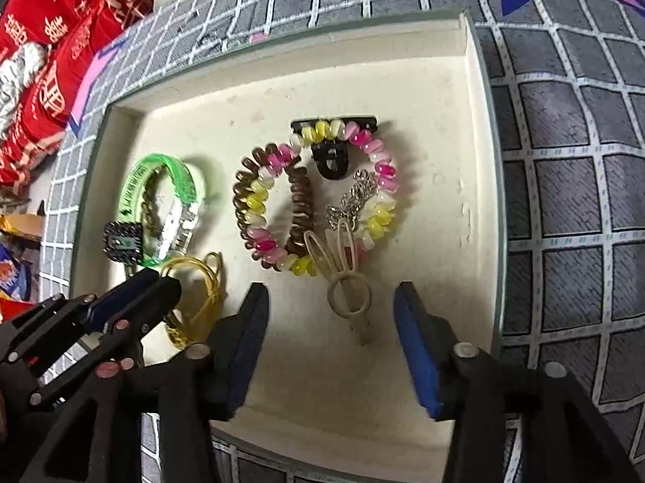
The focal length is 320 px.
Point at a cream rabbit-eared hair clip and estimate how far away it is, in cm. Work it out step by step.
Location: (348, 286)
Edges: (326, 233), (365, 343)
Span in the image = sqrt((365 - 326)**2 + (343 - 233)**2) = 117 px
True span ~ 5.4 cm
Depth = focal length * true span / span in the image = 320 * 5.4 / 117 = 14.8 cm
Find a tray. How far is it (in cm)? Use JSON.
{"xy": [328, 401], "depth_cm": 13.6}
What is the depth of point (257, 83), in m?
0.196
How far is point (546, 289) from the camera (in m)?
0.114
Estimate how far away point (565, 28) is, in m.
0.129
